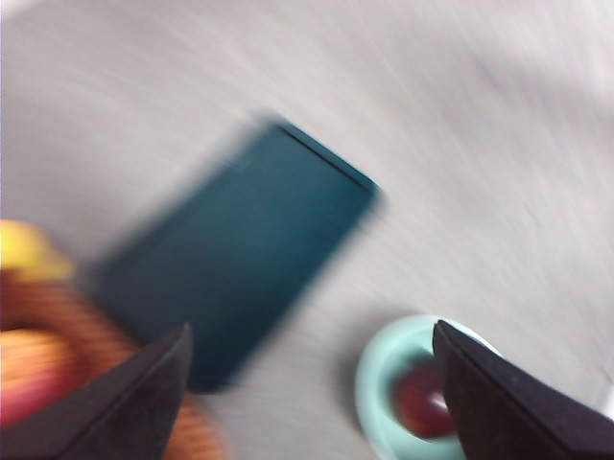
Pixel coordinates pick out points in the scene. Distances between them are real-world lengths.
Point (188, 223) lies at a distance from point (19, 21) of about 0.339m.
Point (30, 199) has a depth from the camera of 0.412m.
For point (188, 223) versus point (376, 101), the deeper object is point (376, 101).
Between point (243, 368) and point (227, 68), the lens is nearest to point (243, 368).
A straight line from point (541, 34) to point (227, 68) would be 0.403m long.
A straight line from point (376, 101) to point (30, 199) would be 0.369m long.
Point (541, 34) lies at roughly 0.564m from the camera.
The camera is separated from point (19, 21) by 0.505m.
